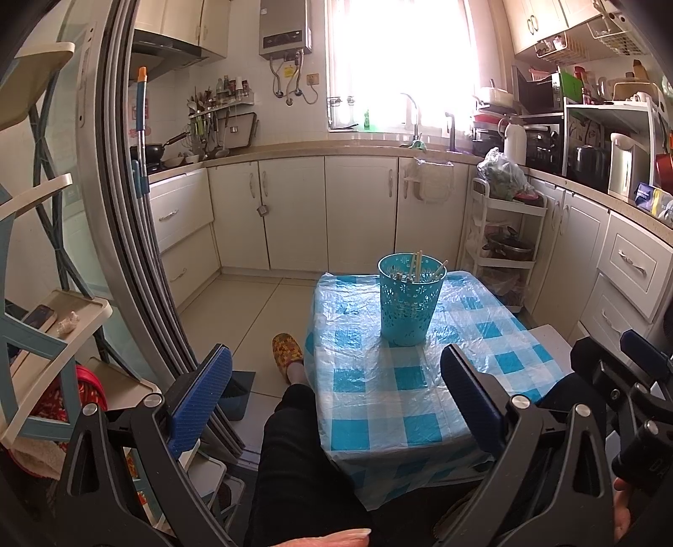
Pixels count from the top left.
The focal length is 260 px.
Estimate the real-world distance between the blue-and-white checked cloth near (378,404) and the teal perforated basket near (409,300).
0.187 meters
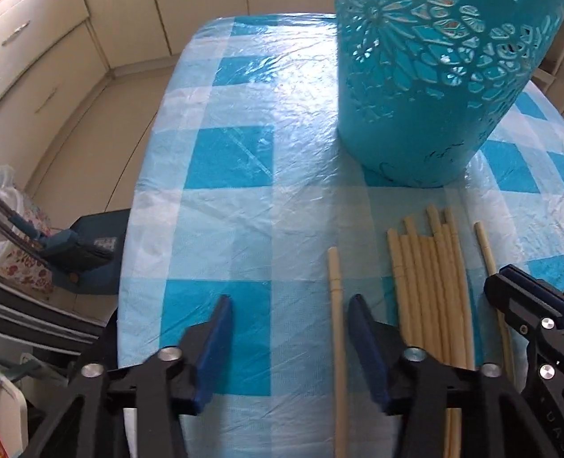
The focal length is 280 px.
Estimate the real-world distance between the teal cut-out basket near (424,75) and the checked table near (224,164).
0.126 meters
